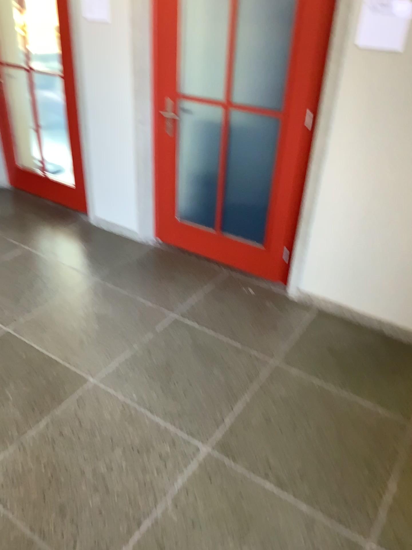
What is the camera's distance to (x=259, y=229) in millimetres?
3064

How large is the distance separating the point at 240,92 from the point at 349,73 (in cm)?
169

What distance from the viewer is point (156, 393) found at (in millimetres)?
2252

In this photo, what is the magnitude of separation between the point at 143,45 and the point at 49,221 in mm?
1627

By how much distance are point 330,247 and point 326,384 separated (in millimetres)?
833

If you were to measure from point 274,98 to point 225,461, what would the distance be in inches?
110

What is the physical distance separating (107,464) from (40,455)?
0.94ft

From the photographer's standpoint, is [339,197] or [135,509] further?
[339,197]

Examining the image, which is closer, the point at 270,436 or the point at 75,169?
the point at 270,436

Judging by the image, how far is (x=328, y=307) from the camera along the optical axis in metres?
2.89

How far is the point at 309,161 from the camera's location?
2.61 metres

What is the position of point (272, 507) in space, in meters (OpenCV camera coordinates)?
(0.26, 0.93, 1.78)

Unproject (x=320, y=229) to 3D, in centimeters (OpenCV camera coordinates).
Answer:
(69, -23, 273)

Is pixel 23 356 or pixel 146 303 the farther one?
pixel 146 303

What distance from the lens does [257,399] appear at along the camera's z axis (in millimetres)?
2254

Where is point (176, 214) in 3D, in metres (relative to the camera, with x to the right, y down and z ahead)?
(-0.23, -0.42, 3.56)

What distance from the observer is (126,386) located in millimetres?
2281

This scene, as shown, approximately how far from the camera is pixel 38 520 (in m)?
1.69

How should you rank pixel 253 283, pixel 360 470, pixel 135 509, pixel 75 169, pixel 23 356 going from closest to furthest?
pixel 135 509 < pixel 360 470 < pixel 23 356 < pixel 253 283 < pixel 75 169

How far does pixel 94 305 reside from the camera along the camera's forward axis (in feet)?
9.37

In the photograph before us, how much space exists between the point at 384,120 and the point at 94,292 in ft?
6.48

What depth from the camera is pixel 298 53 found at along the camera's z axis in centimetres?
240

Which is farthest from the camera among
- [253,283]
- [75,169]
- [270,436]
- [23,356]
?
[75,169]
